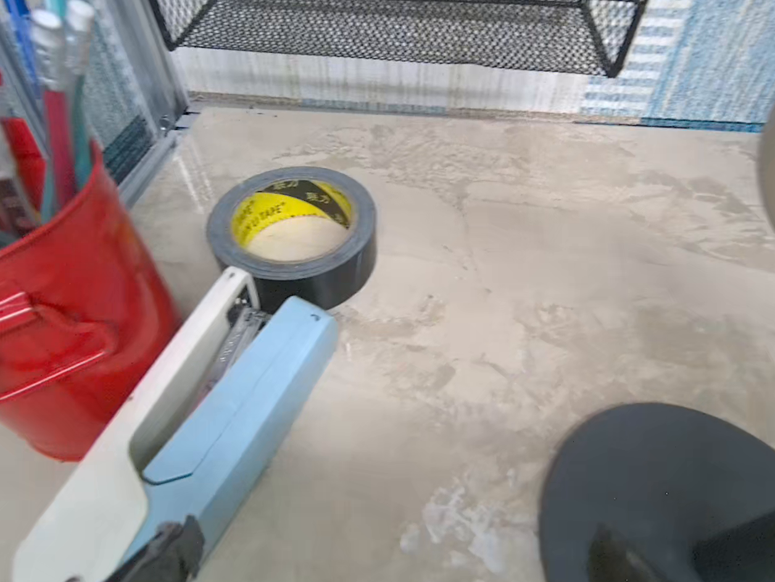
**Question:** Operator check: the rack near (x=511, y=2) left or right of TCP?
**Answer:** right

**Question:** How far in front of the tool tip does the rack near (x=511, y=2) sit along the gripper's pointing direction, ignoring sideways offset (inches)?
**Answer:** about 11 in

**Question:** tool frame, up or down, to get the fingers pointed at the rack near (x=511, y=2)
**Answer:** up

